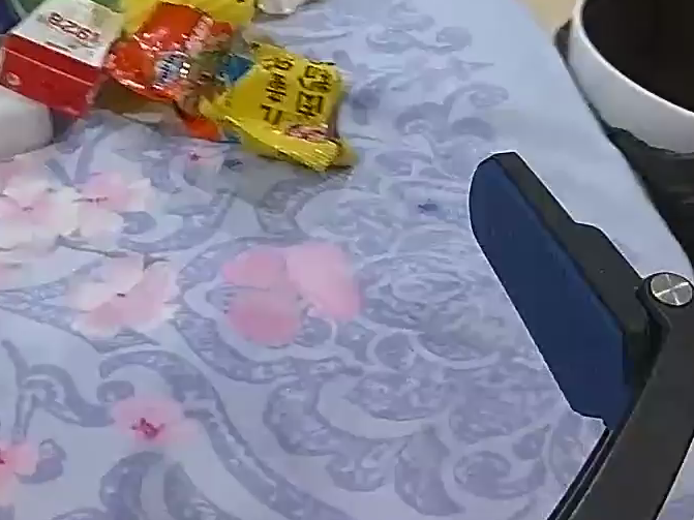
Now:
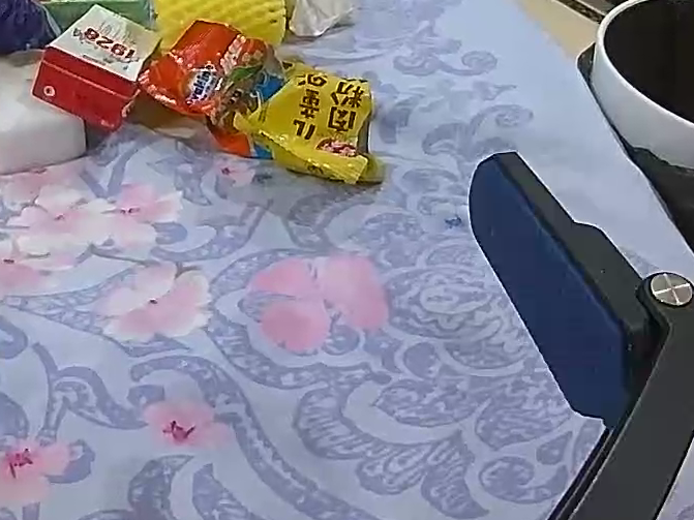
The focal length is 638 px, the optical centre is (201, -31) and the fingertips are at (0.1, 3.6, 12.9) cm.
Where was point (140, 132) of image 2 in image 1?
[107, 118]
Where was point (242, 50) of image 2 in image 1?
[208, 32]
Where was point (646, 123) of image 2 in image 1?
[626, 103]
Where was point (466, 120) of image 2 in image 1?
[440, 100]
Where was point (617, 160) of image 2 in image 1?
[598, 144]
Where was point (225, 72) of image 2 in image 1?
[192, 56]
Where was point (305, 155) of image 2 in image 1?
[272, 141]
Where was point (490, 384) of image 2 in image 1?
[465, 375]
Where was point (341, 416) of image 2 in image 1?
[314, 410]
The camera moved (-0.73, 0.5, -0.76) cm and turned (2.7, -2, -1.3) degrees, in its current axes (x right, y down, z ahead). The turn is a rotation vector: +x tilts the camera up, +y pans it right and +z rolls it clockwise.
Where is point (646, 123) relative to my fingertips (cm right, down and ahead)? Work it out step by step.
Match in image 1: (626, 103)
Lens distortion: too large to triangulate
Depth ≈ 24.5 cm
Right of the camera ≈ 21.4 cm
Down from the camera ≈ 7.4 cm
Offset = (right, down, depth) - fingertips = (21.4, 7.4, 24.5) - (0.1, 3.6, 12.9) = (21.3, 3.8, 11.6) cm
Is that point where the fingertips would close? no
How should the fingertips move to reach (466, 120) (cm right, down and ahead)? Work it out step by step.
Match in image 1: (440, 100)
Lens distortion: too large to triangulate
Depth ≈ 30.1 cm
Right of the camera ≈ 13.6 cm
Down from the camera ≈ 7.7 cm
Offset = (right, down, depth) - fingertips = (13.6, 7.7, 30.1) - (0.1, 3.6, 12.9) = (13.5, 4.1, 17.2) cm
Is that point where the fingertips would close? no
